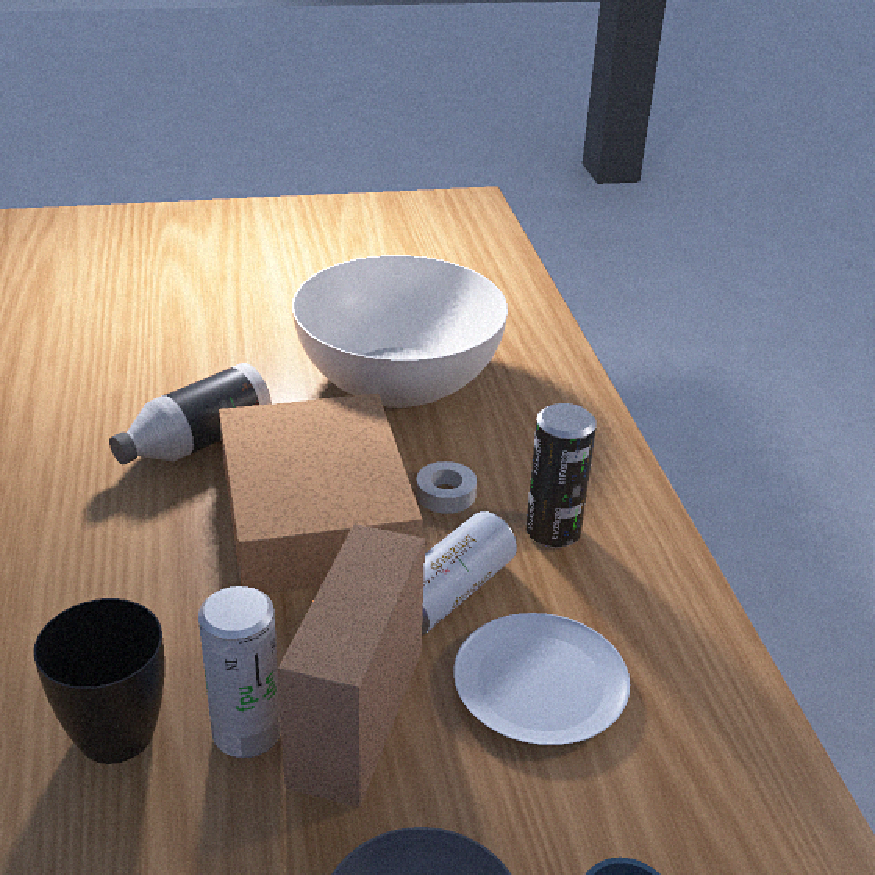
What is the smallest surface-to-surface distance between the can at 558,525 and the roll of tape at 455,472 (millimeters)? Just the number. 60
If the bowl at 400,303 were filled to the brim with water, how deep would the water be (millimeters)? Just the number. 93
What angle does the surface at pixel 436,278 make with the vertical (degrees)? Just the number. 12
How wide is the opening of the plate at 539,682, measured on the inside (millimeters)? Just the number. 141
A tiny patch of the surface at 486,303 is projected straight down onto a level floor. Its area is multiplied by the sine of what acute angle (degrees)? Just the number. 14
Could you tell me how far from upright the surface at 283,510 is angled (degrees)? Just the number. 90
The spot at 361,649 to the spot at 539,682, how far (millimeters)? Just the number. 208
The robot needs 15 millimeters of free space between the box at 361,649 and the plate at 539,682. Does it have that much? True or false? True
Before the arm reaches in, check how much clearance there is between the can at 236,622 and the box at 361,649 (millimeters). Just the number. 20
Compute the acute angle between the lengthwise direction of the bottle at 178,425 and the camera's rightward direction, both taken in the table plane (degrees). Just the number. 44
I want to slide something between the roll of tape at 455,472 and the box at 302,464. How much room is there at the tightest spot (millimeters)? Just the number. 20
